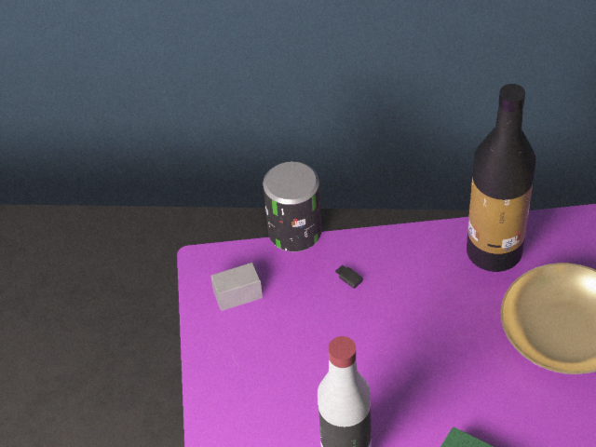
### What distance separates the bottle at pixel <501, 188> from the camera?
About 1.58 m

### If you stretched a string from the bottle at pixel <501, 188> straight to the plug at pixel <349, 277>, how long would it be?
About 0.25 m

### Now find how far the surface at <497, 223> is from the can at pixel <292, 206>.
About 0.26 m

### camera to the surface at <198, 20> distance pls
About 1.95 m

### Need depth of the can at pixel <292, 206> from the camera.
About 1.67 m

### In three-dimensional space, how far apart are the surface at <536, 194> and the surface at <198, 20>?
About 0.68 m

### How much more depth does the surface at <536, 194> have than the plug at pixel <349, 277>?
About 0.51 m

